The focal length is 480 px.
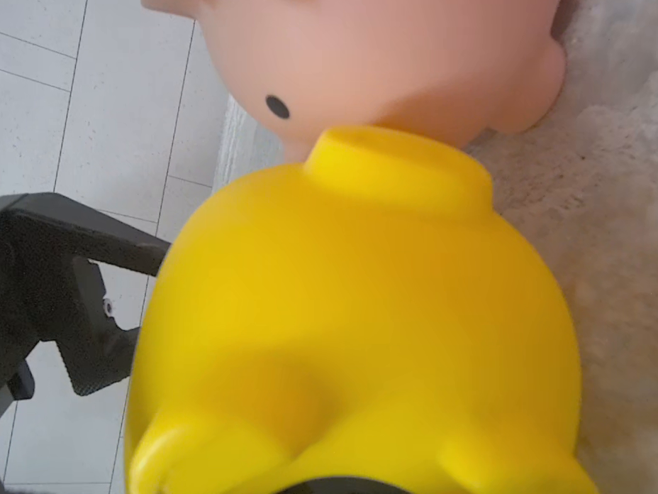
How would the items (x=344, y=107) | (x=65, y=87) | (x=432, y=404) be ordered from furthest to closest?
(x=65, y=87) > (x=344, y=107) > (x=432, y=404)

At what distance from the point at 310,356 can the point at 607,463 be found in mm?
85

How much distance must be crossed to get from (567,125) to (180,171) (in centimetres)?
60.8

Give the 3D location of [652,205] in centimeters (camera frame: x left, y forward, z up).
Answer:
(-7.8, 11.2, 0.9)

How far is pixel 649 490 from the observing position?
10.1 cm

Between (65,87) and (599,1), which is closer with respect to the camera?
(599,1)

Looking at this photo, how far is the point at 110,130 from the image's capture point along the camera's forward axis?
641 millimetres

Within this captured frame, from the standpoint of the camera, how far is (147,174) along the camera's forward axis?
66.2cm

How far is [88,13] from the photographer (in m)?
0.620

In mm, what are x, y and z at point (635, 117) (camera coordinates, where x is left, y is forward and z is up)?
(-78, 121, 30)

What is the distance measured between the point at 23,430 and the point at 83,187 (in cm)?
29.2

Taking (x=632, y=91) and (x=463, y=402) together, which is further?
(x=632, y=91)

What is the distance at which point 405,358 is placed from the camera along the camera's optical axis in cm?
7.6

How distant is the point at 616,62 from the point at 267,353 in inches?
4.70

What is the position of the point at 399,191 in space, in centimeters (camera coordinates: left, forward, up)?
(-1.3, 9.0, 0.9)

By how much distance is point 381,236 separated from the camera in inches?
3.34

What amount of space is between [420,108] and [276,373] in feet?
0.238

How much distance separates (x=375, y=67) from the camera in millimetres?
111

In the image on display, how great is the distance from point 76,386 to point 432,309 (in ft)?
0.516

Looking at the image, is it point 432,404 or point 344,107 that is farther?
point 344,107

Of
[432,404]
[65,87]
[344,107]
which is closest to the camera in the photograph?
[432,404]

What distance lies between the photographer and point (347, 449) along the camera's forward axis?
0.250 ft

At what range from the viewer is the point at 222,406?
69 mm
